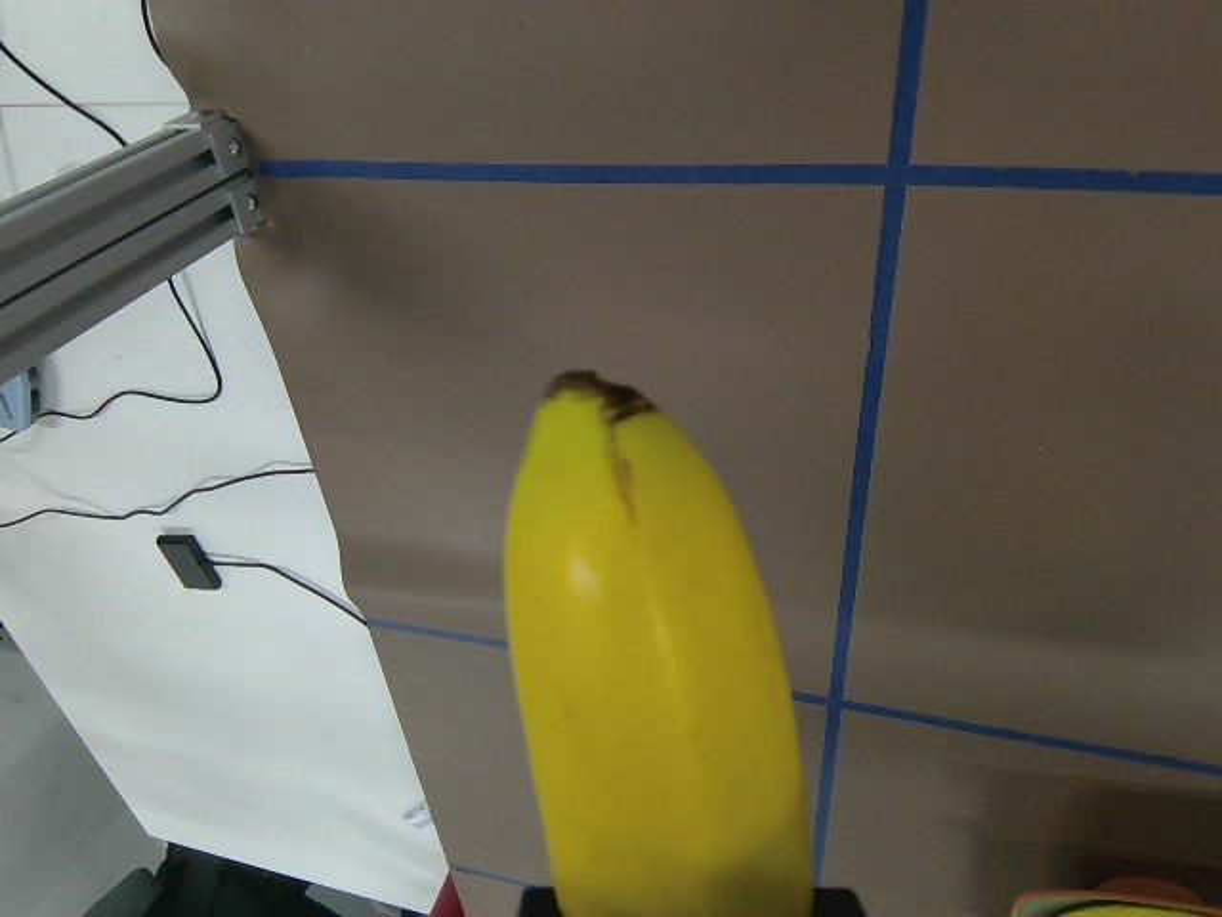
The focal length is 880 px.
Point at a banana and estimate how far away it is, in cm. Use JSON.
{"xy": [652, 682], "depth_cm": 13.2}
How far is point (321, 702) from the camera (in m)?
1.077
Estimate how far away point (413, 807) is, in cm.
116.8
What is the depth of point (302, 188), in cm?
52.7
